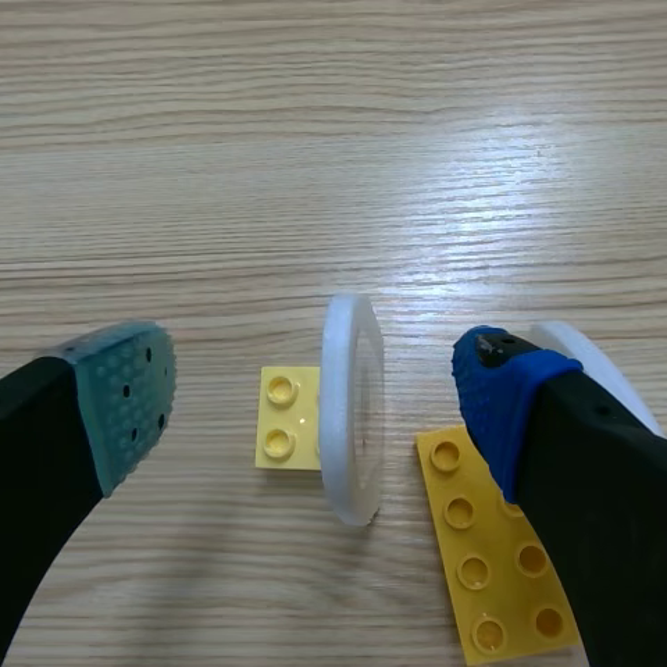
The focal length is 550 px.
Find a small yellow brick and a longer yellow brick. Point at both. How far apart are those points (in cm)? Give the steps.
Small yellow brick: pixel (280, 418), depth ≈ 17.5 cm
Longer yellow brick: pixel (495, 563), depth ≈ 15.9 cm
Difference in the image plane ≈ 7.7 cm
Depth difference = 17.5 − 15.9 = 1.6 cm
Straight-line distance = √(difference in the image plane² + depth difference²) = √(7.7² + 1.6²) = 7.9 cm
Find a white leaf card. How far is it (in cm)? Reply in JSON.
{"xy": [353, 406], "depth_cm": 12.0}
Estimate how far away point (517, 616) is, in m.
0.15
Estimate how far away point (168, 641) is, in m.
0.18
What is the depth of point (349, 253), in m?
0.21
